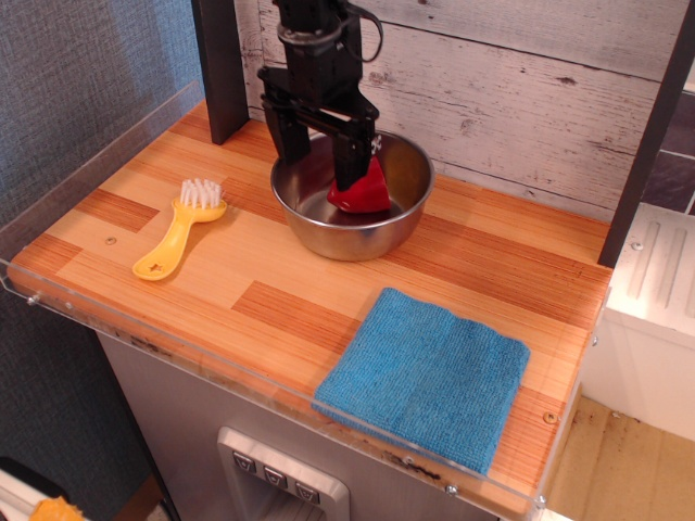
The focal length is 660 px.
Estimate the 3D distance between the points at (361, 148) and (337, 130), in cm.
2.1
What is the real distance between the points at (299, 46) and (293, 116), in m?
0.073
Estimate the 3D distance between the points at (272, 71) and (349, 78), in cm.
5.9
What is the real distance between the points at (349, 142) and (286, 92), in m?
0.059
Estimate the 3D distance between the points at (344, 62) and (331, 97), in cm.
2.3
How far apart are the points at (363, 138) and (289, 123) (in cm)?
7.0
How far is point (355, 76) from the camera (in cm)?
44.2
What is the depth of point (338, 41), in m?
0.413
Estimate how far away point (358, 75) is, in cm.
44.5
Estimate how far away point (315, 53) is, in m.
0.402
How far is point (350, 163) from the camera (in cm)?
43.9
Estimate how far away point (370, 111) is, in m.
0.417
